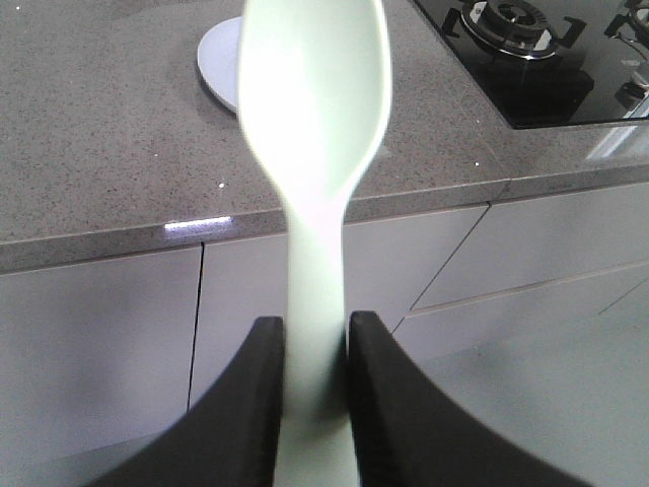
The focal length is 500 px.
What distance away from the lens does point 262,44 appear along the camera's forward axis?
0.136m

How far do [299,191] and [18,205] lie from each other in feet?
1.415

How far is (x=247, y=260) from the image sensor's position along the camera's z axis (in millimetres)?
601

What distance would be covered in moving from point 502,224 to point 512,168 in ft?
0.421

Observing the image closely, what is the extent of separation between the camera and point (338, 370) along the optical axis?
0.090m

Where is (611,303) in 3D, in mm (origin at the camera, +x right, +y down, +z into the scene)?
(858, 235, 1432)

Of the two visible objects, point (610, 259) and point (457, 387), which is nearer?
point (610, 259)

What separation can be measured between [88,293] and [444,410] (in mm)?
542

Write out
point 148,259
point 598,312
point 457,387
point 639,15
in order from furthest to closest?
point 598,312 > point 457,387 > point 639,15 > point 148,259

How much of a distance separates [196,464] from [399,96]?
0.675 m

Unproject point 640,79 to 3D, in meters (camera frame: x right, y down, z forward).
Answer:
(0.577, -0.249, 0.877)

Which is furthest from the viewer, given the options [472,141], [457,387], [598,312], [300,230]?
[598,312]

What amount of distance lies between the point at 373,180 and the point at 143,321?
1.120 ft

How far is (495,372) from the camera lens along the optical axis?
1.421 m

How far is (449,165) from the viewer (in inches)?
24.76

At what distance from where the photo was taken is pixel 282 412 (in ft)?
0.249

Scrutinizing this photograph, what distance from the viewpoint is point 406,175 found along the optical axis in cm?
60.2

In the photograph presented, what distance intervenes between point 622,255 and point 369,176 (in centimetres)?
78.4

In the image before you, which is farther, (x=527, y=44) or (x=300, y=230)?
(x=527, y=44)

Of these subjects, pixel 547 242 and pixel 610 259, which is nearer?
pixel 547 242

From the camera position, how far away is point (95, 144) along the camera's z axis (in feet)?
1.728

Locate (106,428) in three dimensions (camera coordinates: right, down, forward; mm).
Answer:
(-374, 379, 917)

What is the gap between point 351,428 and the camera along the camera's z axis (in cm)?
7.2
